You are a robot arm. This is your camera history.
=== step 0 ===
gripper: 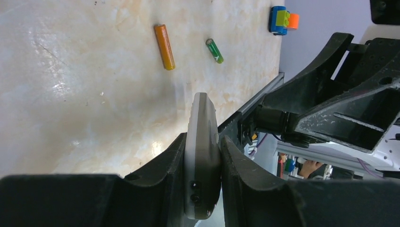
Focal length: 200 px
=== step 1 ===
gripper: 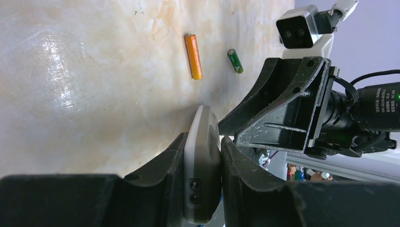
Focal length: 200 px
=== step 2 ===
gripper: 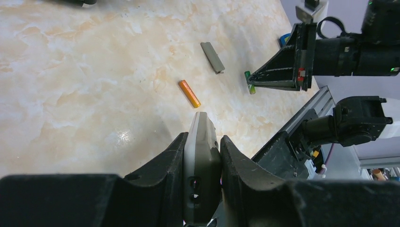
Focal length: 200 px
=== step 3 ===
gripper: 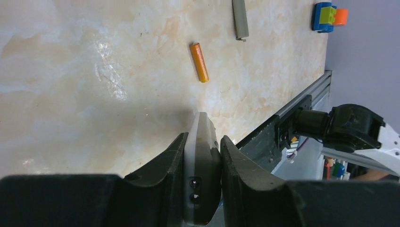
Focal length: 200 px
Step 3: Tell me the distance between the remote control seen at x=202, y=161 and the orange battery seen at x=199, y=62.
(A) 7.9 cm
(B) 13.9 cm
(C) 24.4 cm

B

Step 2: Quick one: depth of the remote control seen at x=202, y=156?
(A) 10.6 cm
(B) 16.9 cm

A

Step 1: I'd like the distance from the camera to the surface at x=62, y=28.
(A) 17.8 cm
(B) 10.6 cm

B

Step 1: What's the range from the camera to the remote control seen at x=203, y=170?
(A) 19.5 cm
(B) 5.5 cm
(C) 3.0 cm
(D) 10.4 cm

D

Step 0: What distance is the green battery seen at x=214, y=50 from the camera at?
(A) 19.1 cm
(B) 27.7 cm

B

